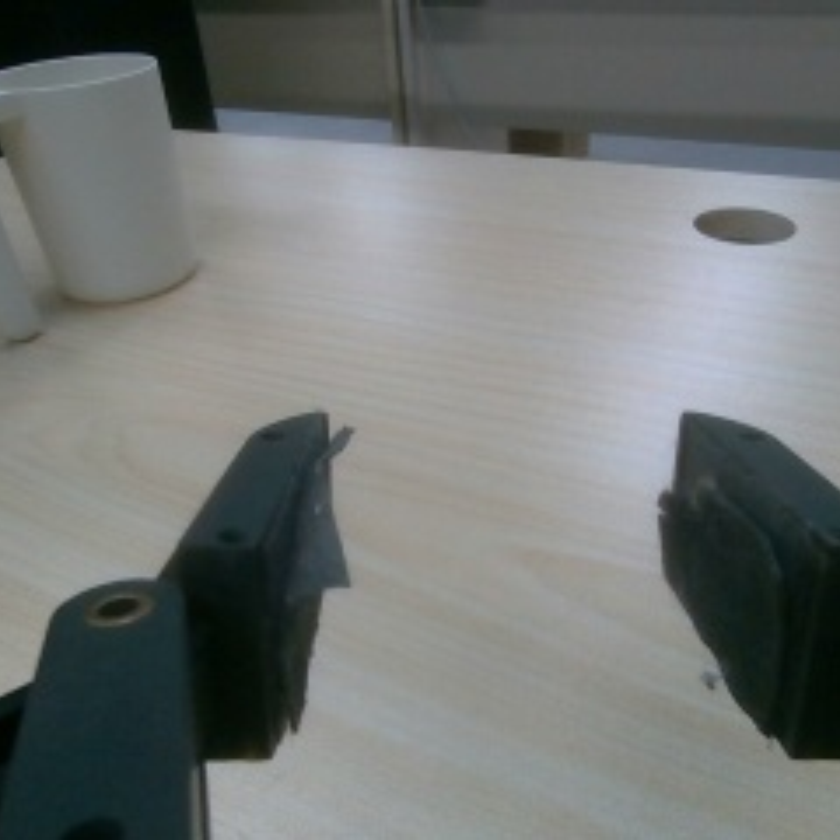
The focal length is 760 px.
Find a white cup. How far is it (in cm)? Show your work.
Pixel: (71, 110)
Edges: (16, 68), (97, 300)
Span in pixels = sqrt((97 - 16)**2 + (300 - 68)**2) = 246 px
Actual span ~ 10.5 cm
Depth = focal length * actual span / span in pixels = 760 * 10.5 / 246 = 32.4 cm
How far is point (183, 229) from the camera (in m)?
0.362
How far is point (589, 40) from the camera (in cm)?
141.3
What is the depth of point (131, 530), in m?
0.232
